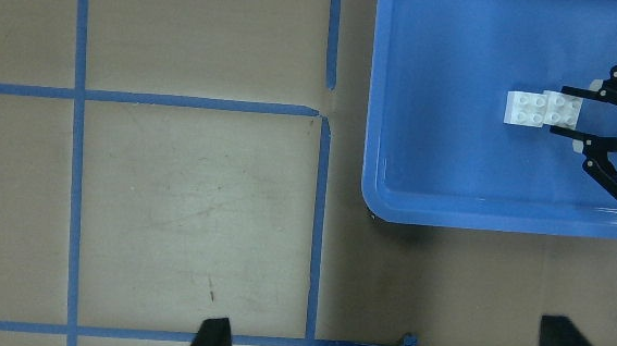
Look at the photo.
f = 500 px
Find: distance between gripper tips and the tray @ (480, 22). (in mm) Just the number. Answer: 399
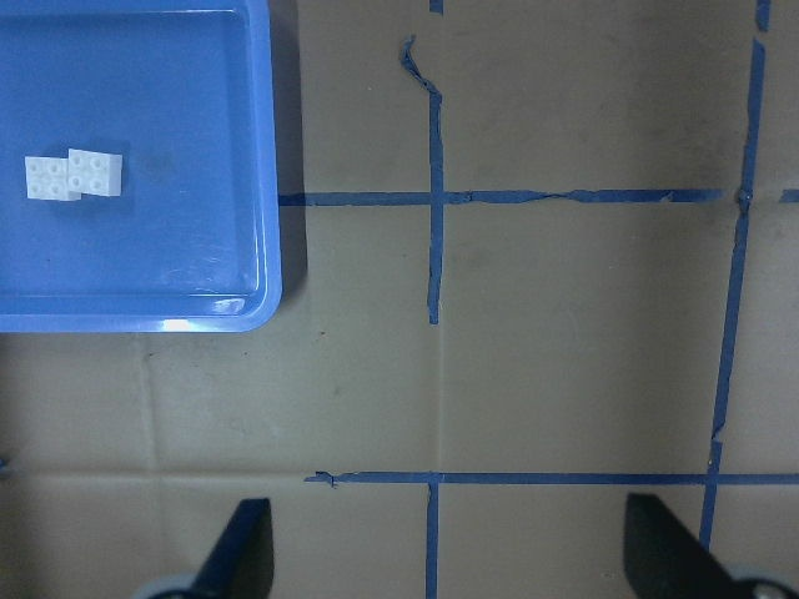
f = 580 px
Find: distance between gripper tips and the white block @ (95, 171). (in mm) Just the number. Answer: 402
